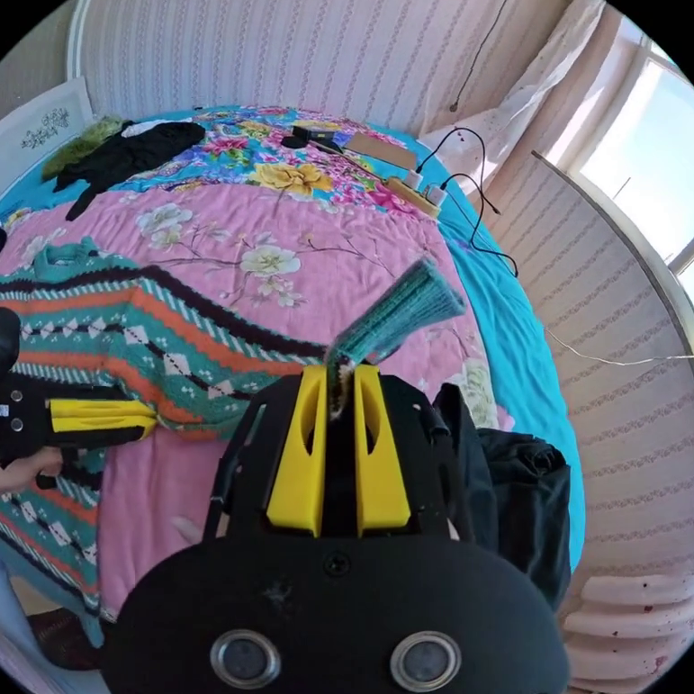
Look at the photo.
**Question:** Give a pixel on the power strip, and its distance along the optical axis in centimetres.
**Answer:** (410, 193), 65 cm

**Question:** Where in the image do you see a black garment, and how far from the camera (in centimetres)?
**Answer:** (517, 483), 19 cm

